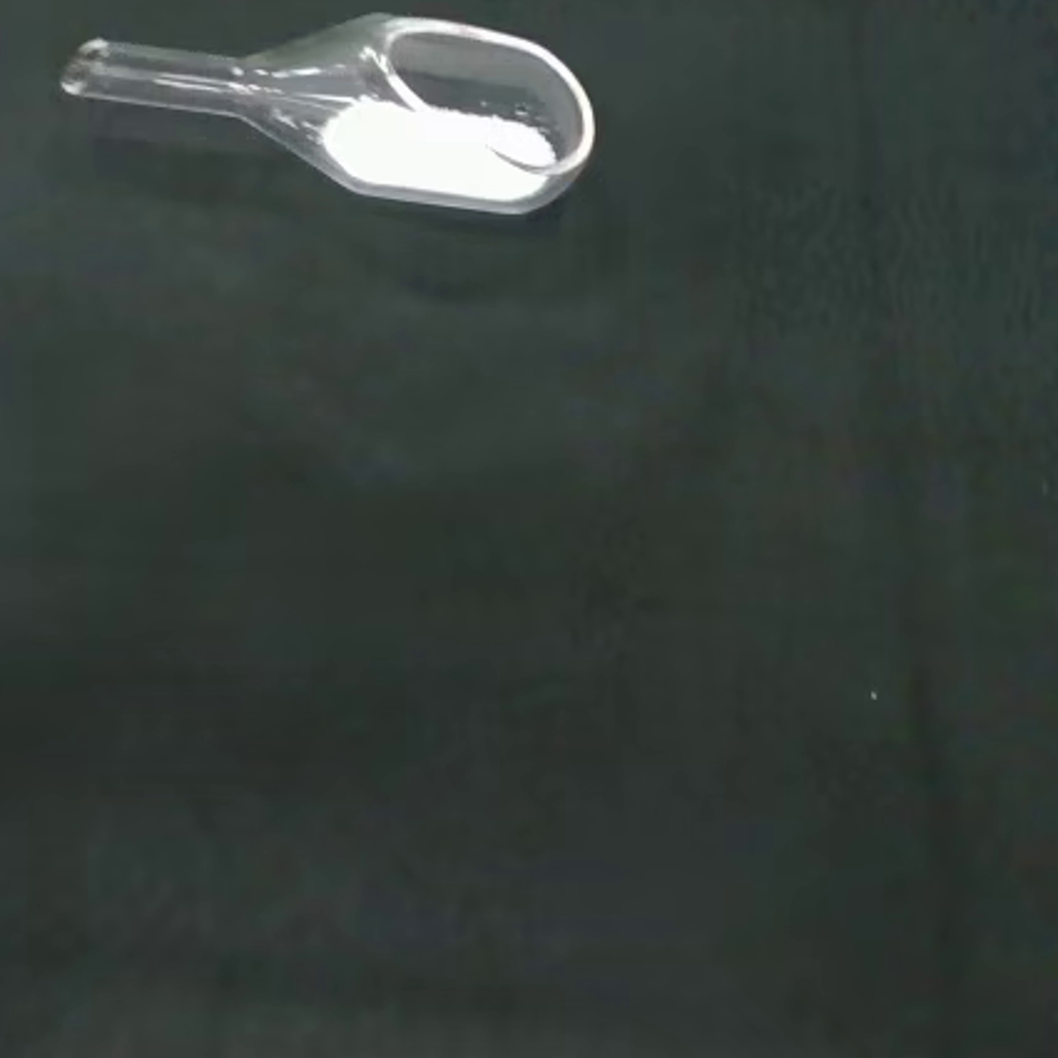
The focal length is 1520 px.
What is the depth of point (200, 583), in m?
0.274
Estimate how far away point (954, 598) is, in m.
0.281
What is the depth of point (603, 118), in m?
0.329
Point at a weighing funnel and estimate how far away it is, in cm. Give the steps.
Location: (409, 110)
Edges: (70, 61), (593, 135)
Apparent size = sqrt((593 - 70)**2 + (135 - 61)**2) = 528 px
Real size ~ 11.2 cm
Distance = focal length * real size / apparent size = 1520 * 11.2 / 528 = 32.2 cm
